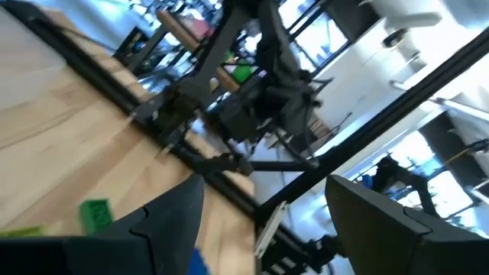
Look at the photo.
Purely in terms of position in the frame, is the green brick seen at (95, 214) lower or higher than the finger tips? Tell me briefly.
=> In the frame, the green brick seen at (95, 214) appears lower than the finger tips.
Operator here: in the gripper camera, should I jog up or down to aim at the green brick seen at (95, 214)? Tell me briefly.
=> Down from the camera's view.
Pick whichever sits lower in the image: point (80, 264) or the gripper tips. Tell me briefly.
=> Point (80, 264) is lower in the image.
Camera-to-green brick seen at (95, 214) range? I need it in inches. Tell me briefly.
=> Around 13.2in.
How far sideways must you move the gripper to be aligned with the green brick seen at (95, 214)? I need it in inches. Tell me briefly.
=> It comes to 8.5in to the left.
